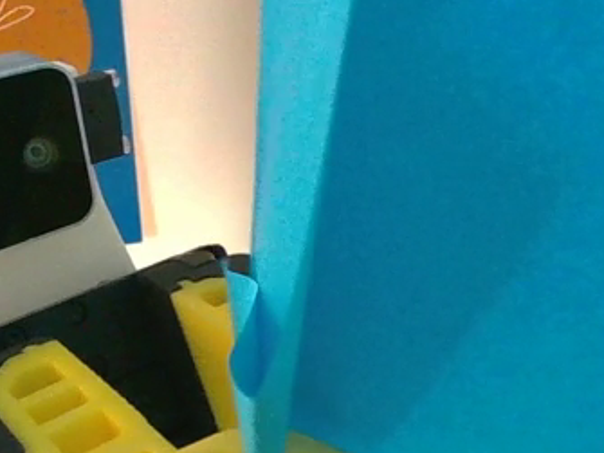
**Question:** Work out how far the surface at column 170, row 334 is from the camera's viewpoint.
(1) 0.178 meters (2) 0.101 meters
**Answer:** 1

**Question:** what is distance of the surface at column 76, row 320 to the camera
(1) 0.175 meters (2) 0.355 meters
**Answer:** 1

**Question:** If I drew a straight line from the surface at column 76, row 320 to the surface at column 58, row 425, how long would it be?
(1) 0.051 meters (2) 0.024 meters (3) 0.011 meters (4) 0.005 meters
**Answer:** 1

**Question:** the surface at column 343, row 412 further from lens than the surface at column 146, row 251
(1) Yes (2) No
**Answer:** 2

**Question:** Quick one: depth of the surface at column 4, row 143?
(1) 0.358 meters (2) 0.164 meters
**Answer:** 2

